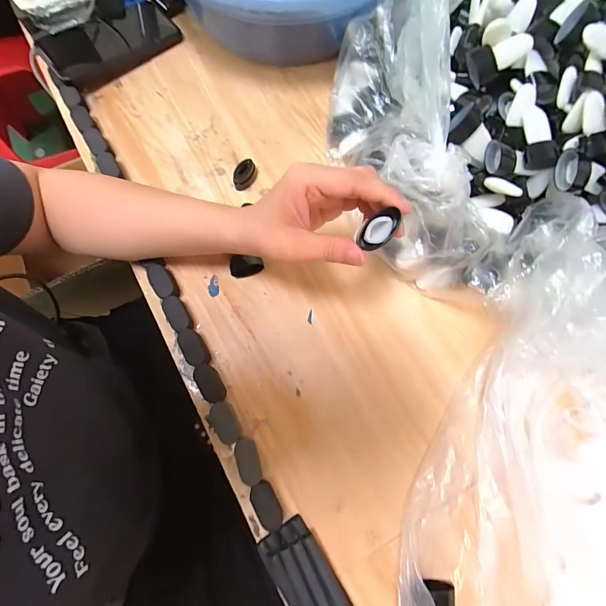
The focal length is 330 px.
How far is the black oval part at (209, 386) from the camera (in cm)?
30.7
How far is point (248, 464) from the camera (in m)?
0.280
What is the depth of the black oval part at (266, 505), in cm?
27.9
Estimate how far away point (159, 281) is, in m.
0.325
